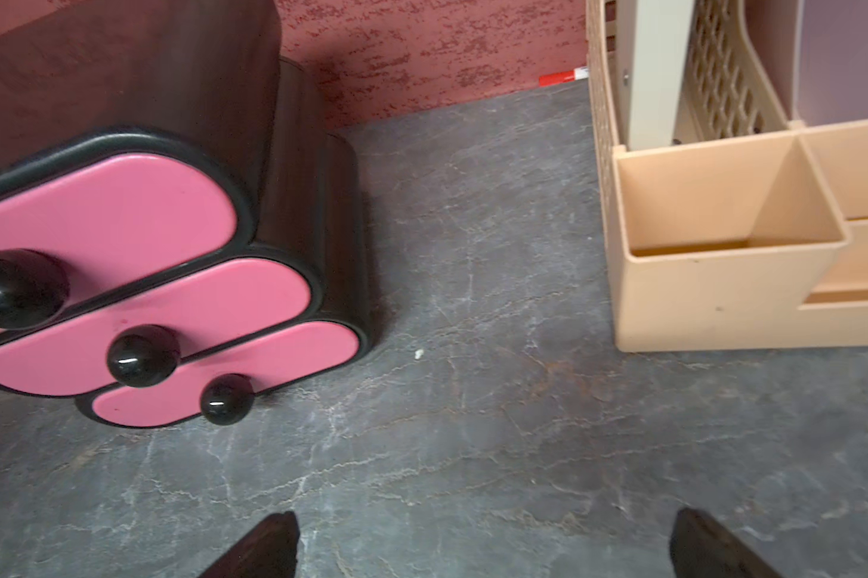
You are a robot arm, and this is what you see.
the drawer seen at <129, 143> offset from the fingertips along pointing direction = 9.7 centimetres
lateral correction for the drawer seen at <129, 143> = left
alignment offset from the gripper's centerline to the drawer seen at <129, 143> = left: 13.2 centimetres / up: 7.2 centimetres
